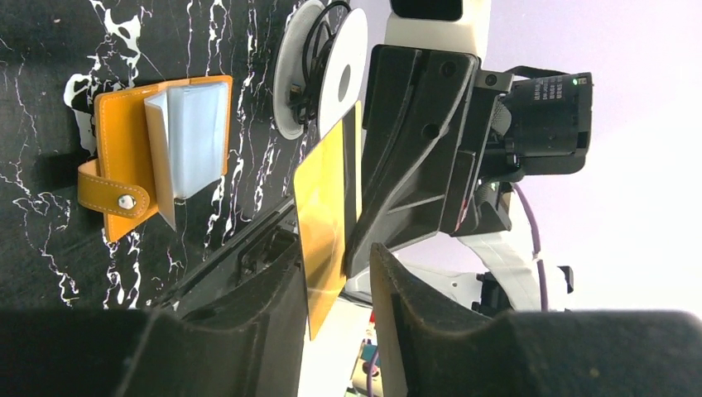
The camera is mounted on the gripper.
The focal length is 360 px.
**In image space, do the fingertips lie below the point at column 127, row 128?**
Yes.

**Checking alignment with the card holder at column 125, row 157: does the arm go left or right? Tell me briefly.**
Hmm, left.

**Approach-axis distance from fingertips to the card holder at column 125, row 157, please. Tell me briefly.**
92 mm along the approach axis.

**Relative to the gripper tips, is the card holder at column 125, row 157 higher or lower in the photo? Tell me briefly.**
In the photo, the card holder at column 125, row 157 appears higher than the gripper tips.

